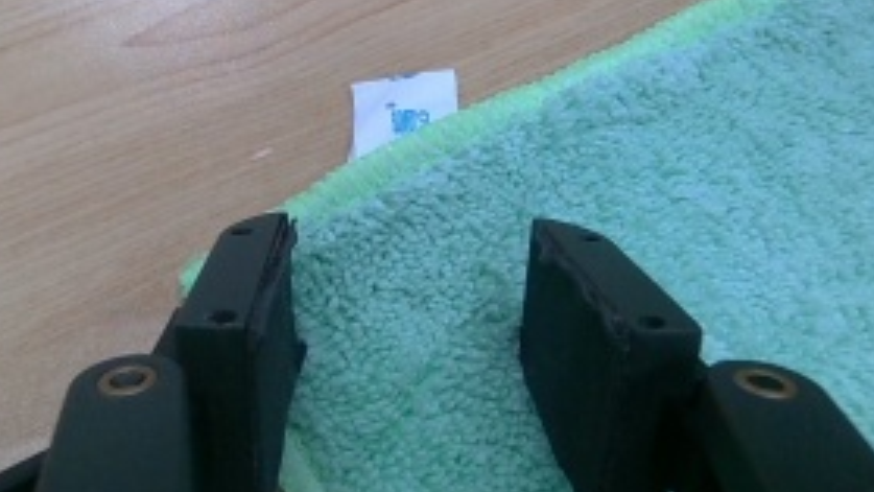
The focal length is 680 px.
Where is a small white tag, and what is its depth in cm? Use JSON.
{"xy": [402, 104], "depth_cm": 13.3}
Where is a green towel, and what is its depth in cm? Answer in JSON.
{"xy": [787, 142], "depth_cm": 12.6}
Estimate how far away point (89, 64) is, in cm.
13.3
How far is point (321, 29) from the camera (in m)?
0.141
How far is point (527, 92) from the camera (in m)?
0.128
